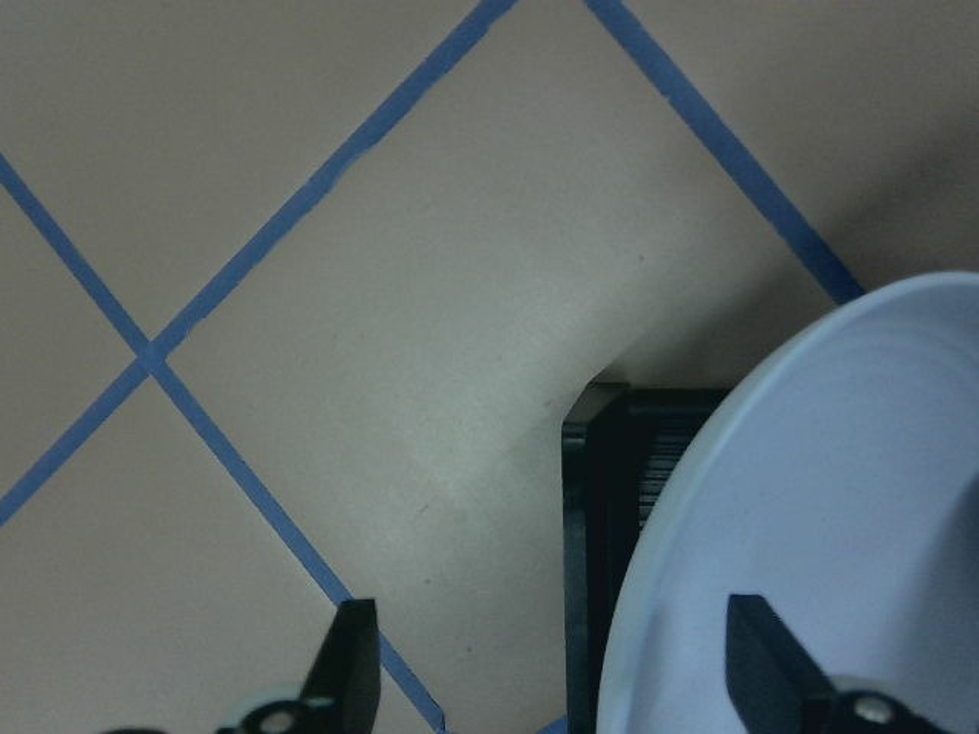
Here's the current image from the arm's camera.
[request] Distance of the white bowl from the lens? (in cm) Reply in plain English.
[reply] It's roughly 19.2 centimeters from the lens.
